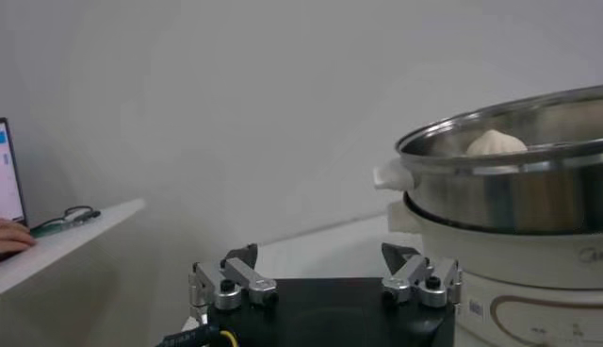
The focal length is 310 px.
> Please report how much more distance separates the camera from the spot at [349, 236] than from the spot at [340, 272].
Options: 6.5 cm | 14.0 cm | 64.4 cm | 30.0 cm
14.0 cm
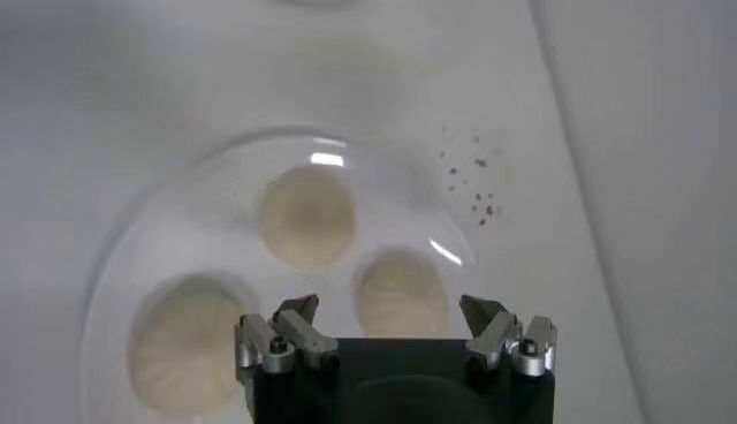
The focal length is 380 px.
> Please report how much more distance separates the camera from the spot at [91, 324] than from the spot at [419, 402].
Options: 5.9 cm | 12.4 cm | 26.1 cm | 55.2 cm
12.4 cm
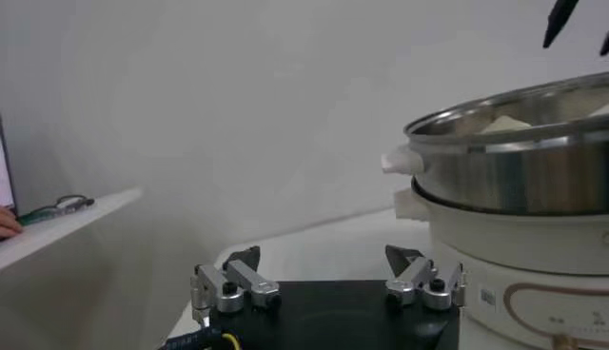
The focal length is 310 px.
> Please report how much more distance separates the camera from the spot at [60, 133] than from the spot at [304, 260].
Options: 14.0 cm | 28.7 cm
14.0 cm
